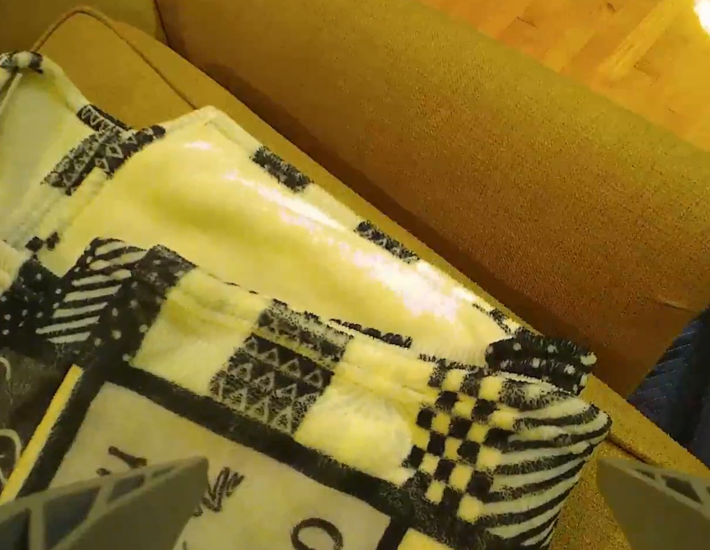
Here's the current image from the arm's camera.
> In this picture, how far from the camera is the spot at <650, 76> (centimetres)?
109.1 cm
> Could you check if the spot at <450, 218> is closer to the camera than 80 cm? Reply YES or NO.
YES
> How far from the camera would you say the spot at <672, 366> is (centimetres)?
86.1 cm
> What depth does the camera see the spot at <77, 62> at (centimetres)?
44.3 cm
